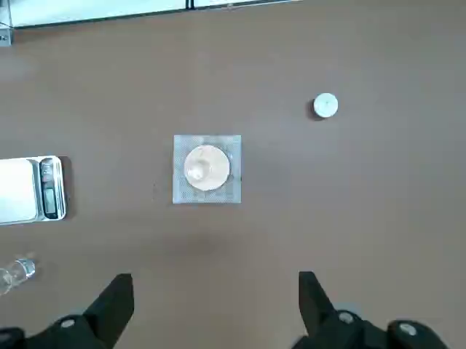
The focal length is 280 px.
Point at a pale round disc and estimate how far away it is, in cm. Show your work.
Pixel: (206, 163)
Edge pixels: (190, 151), (222, 183)
Apparent size = √((222 - 190)² + (183 - 151)²) = 45 px
Actual size ≈ 8.3 cm
Depth = focal length · actual size / apparent size = 280 · 8.3 / 45 = 51.6 cm
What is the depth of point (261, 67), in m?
0.632
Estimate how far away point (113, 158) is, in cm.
65.0
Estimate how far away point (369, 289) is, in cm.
63.9
